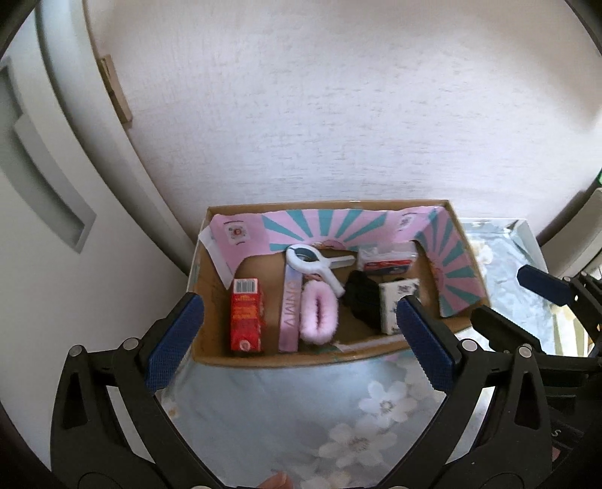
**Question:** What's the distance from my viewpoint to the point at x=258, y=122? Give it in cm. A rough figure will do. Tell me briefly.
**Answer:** The z-distance from the camera to the point at x=258, y=122 is 22 centimetres.

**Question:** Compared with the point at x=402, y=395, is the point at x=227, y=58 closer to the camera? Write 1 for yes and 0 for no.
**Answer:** 1

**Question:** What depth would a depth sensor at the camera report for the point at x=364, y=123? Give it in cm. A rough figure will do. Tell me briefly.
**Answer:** Measured from the camera, the point at x=364, y=123 is 24 centimetres away.

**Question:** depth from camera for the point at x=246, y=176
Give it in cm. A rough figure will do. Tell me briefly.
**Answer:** The distance from the camera to the point at x=246, y=176 is 28 centimetres.

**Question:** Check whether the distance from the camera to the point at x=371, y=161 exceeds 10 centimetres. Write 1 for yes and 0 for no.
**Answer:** 1

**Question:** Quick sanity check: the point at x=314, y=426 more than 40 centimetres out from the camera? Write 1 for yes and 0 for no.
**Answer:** 0

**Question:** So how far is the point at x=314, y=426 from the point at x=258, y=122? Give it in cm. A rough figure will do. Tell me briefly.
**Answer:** The Euclidean distance from the point at x=314, y=426 to the point at x=258, y=122 measures 40 centimetres.

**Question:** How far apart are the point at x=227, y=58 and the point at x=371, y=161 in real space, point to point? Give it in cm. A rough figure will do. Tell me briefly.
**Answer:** The real-world distance between the point at x=227, y=58 and the point at x=371, y=161 is approximately 22 centimetres.

